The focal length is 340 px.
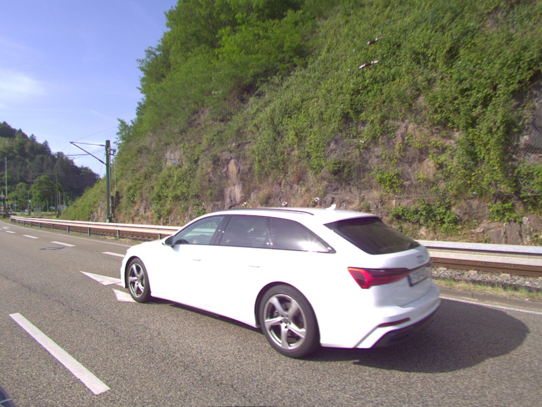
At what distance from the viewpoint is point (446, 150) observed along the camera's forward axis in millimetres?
12915

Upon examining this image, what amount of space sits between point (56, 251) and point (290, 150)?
38.9ft

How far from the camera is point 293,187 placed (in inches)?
698

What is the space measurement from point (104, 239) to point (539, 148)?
679 inches

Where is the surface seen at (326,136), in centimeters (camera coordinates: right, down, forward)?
(262, -311, 1648)

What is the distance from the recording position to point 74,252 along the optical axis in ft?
33.8

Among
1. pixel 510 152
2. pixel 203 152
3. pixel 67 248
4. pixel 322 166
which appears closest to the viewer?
pixel 67 248

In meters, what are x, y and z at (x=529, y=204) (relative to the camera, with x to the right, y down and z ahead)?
(8.55, 0.04, 11.93)

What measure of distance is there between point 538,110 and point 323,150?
25.3ft

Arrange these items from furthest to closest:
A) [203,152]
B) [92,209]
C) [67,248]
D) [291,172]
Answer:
[92,209], [203,152], [291,172], [67,248]

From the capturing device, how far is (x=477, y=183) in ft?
41.2

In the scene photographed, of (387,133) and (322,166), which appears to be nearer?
(387,133)

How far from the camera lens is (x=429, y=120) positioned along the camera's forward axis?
1366 centimetres

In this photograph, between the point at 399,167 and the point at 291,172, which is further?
the point at 291,172

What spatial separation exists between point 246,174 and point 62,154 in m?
18.4

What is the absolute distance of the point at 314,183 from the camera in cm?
1696

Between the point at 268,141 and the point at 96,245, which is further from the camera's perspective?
the point at 268,141

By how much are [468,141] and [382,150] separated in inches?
122

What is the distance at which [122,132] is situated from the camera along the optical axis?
1899 inches

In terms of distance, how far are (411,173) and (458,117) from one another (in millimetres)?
2513

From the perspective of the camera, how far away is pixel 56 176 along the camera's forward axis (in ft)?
175

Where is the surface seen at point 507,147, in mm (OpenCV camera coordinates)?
(7993, -1852, 12131)

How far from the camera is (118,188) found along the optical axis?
3119cm
